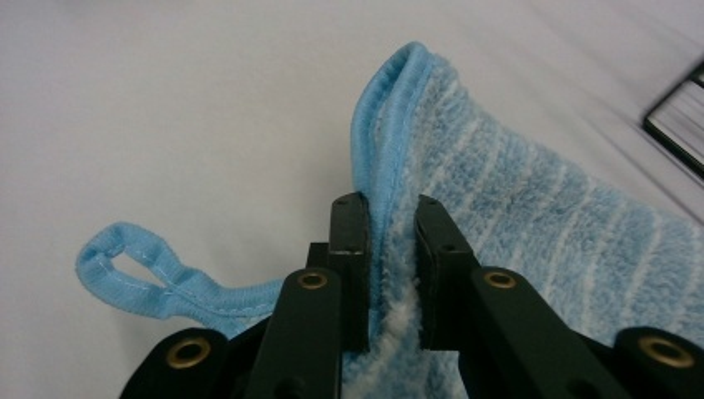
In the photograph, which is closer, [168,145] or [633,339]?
[633,339]

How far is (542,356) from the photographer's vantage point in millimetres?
50

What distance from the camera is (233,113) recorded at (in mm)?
183

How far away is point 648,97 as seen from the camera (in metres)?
0.212

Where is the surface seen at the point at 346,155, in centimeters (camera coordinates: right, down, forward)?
(-0.3, -2.1, 17.5)

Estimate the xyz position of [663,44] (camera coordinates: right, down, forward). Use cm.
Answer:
(20.9, -10.4, 24.0)

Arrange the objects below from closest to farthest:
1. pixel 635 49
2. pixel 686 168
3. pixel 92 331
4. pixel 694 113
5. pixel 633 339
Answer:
pixel 633 339 → pixel 92 331 → pixel 686 168 → pixel 694 113 → pixel 635 49

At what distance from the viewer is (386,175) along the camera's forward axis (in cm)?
9.8

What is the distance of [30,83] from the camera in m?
0.182

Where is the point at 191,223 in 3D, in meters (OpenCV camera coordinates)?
(-0.067, 0.010, 0.151)

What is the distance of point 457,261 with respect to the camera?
0.074 meters

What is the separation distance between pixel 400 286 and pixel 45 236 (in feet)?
0.476

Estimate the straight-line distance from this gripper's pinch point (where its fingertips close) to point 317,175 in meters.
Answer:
0.063

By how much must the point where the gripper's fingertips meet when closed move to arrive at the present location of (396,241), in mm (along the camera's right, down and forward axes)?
(2, 4, -21)

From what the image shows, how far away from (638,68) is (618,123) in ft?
0.186

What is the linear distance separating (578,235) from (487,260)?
0.039 meters

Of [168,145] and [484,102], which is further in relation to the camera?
[484,102]

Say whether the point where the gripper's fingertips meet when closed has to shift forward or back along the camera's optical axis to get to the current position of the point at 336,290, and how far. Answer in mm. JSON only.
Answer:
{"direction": "back", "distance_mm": 46}

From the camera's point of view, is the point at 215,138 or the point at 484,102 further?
the point at 484,102

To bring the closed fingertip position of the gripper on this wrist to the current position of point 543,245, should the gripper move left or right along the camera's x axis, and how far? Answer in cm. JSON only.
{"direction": "right", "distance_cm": 6.4}

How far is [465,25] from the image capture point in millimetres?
236

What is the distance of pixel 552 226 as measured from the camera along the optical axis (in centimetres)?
13.8

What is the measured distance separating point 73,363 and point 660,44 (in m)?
0.360

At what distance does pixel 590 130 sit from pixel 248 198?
0.183 m

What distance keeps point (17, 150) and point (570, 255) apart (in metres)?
0.239

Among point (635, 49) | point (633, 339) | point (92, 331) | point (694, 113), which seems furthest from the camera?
point (635, 49)

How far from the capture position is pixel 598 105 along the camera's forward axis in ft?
0.676
